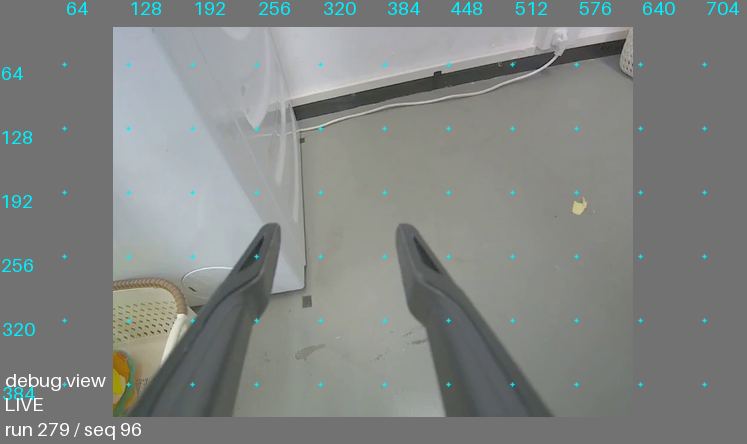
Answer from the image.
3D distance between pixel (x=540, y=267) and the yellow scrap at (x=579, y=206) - 6.1 inches
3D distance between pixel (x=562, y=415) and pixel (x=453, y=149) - 19.6 inches
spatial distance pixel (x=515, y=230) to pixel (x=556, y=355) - 8.1 inches
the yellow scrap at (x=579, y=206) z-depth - 22.3 inches
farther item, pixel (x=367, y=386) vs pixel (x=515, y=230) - pixel (x=515, y=230)
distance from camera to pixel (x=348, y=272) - 20.4 inches
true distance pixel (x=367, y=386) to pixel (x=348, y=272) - 7.0 inches
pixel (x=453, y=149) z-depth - 26.7 inches
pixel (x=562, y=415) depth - 15.0 inches
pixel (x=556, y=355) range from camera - 16.7 inches
